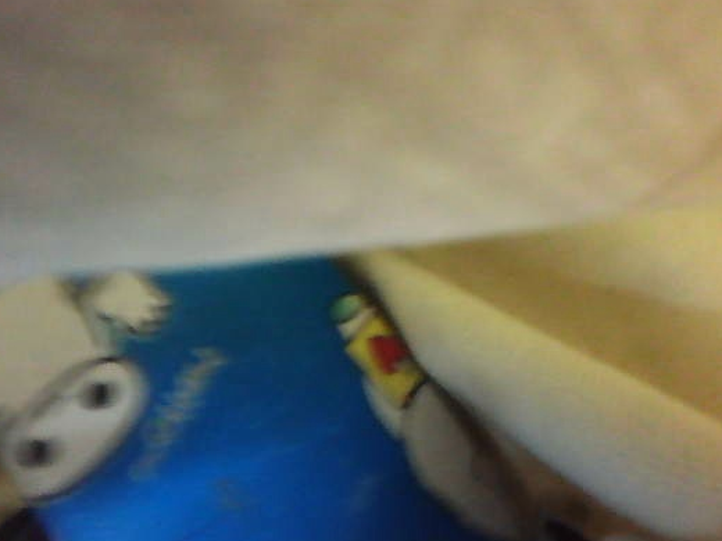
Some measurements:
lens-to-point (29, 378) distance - 9 centimeters
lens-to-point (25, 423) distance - 9 centimeters
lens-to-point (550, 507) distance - 10 centimeters
